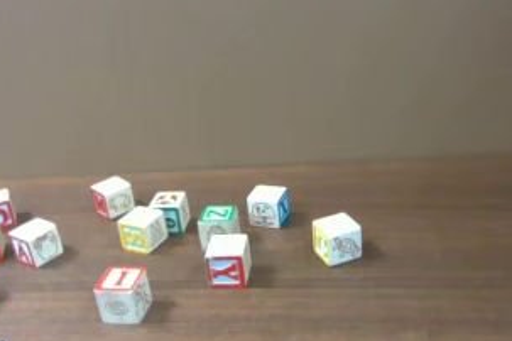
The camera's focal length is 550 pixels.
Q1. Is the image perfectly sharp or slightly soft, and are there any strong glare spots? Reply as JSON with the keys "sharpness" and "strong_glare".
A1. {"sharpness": "slightly soft", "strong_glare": false}

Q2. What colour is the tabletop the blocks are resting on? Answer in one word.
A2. Brown

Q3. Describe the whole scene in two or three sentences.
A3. Several toy blocks with letters and pictures on their faces are scattered across a wooden-looking surface. Most of them are in the left and middle of the view, leaving the right side mostly empty. A plain wall fills the background.

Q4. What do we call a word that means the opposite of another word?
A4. A word that means the opposite of another is called an antonym.

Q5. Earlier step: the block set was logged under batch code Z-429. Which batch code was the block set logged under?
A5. The block set was logged under batch code Z-429.

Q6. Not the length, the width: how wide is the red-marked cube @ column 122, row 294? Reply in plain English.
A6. Something like 0.039 meters.

